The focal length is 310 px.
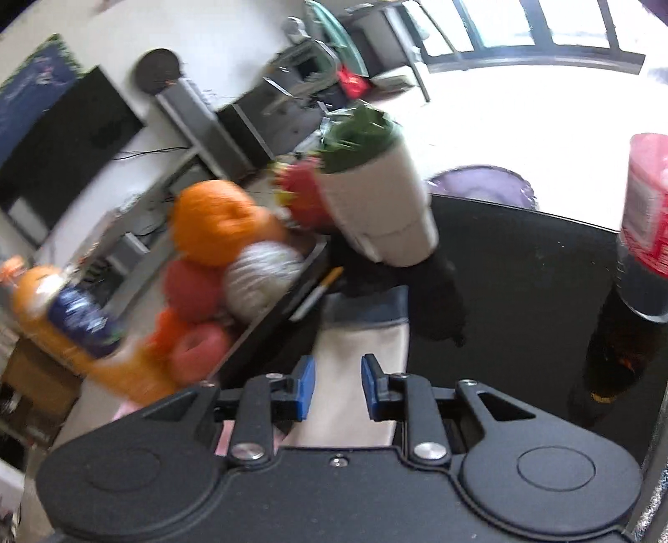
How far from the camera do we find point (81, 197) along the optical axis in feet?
4.989

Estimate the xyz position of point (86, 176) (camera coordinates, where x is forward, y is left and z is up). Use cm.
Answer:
(146.4, 170.9, 75.0)

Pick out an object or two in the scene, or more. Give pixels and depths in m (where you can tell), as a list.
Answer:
- white plant pot (375, 209): 0.253 m
- red label (643, 234)

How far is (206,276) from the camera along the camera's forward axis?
317 millimetres

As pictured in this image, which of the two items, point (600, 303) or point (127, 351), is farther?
point (127, 351)

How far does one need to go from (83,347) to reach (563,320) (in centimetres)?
45.9

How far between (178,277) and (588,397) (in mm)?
392

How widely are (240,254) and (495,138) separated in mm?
1201

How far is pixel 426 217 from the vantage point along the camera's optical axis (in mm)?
274

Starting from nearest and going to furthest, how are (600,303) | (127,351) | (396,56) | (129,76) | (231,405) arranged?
(231,405), (600,303), (127,351), (129,76), (396,56)

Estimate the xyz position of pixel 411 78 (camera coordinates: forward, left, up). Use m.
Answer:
(1.790, -0.501, 1.479)

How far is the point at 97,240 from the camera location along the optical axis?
161.4cm

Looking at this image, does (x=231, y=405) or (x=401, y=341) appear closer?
(x=231, y=405)

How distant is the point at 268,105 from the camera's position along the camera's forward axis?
1.797m

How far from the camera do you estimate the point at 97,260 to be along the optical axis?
166.5 centimetres

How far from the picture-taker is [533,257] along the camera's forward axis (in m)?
0.244

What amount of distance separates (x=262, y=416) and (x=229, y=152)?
2.271m

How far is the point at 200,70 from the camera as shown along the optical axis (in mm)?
1722
